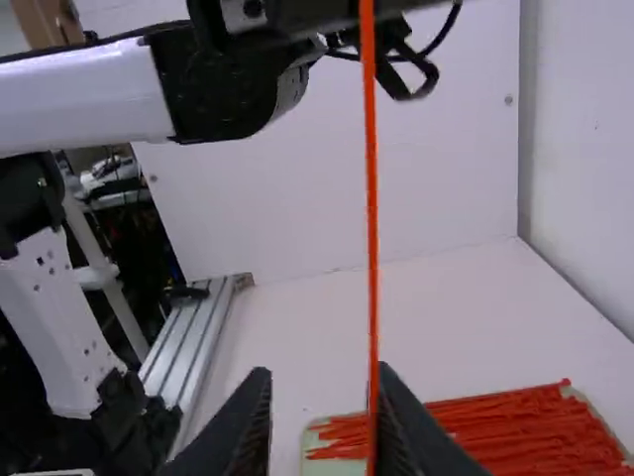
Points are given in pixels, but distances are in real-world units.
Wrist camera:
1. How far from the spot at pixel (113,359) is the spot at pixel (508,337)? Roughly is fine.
0.56 m
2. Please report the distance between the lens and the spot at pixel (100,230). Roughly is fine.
1.71 m
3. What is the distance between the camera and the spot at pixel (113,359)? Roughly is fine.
0.41 m
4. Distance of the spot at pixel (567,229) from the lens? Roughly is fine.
0.72 m
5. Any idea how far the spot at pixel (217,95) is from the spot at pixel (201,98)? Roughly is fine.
0.01 m
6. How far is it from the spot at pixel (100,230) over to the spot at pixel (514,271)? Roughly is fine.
1.65 m
